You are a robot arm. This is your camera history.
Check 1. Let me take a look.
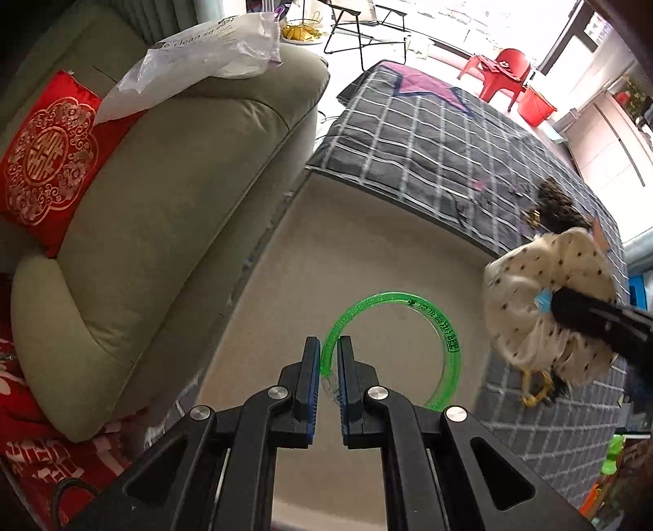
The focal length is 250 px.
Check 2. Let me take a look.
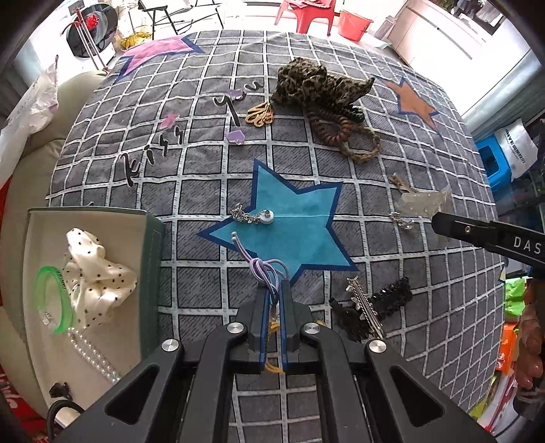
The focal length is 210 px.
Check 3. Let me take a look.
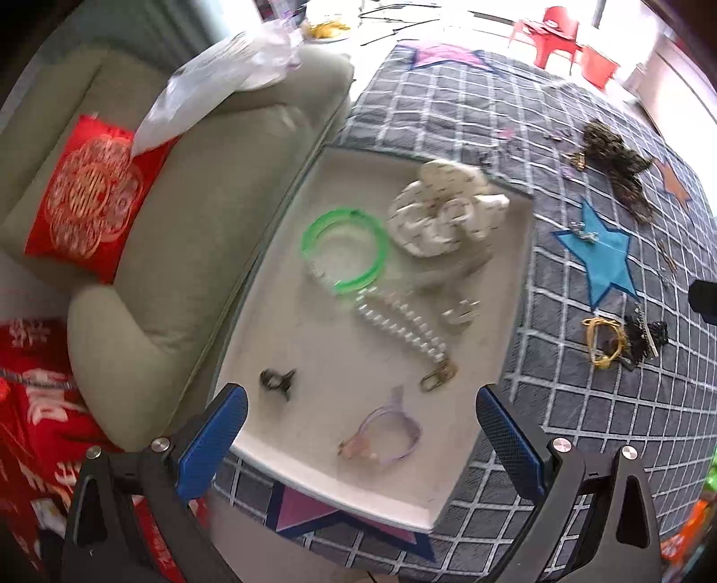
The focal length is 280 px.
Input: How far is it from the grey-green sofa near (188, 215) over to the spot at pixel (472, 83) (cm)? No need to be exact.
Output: roughly 52cm
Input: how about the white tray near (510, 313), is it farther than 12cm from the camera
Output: yes
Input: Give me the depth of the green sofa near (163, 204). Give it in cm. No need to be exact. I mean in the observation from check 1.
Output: roughly 33cm
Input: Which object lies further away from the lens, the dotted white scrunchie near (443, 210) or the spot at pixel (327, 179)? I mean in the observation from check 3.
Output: the spot at pixel (327, 179)
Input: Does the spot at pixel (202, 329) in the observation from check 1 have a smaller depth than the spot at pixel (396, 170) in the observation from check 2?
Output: no
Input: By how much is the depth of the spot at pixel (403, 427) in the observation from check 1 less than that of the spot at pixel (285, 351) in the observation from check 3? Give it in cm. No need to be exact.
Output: 17cm
